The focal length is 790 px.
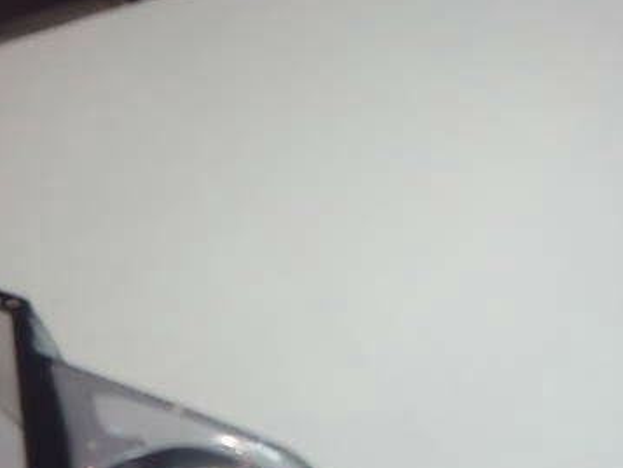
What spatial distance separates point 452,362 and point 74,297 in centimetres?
19.4

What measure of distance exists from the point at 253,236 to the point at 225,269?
2.7 cm

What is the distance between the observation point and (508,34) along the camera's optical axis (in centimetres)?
54.2

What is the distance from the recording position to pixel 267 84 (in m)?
0.544

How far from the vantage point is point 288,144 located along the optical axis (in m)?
0.485

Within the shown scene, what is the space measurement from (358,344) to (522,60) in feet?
0.846

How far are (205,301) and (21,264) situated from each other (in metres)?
0.110

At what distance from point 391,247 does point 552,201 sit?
0.285 feet

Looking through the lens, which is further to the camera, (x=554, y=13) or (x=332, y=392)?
(x=554, y=13)

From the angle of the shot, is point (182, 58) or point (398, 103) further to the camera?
point (182, 58)

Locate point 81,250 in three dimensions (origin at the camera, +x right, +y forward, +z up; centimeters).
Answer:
(-12.0, 43.9, -1.0)

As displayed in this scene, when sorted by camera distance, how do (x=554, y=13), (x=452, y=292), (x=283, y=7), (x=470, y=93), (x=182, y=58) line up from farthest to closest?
(x=283, y=7), (x=182, y=58), (x=554, y=13), (x=470, y=93), (x=452, y=292)

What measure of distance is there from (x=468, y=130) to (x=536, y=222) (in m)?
0.094

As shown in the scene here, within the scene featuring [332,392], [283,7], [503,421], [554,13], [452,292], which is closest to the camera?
[503,421]

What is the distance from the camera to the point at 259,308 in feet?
1.243

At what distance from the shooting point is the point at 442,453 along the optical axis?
296 millimetres

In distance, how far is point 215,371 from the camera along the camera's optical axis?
1.157 feet

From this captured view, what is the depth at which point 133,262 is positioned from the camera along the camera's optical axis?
42.3 centimetres

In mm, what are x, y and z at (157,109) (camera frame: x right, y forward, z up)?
(-98, 543, 80)

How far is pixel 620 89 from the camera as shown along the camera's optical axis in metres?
0.466

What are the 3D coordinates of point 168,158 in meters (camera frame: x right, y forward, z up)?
(-0.084, 0.496, 0.045)

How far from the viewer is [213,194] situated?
18.05 inches

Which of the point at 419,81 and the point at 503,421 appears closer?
the point at 503,421
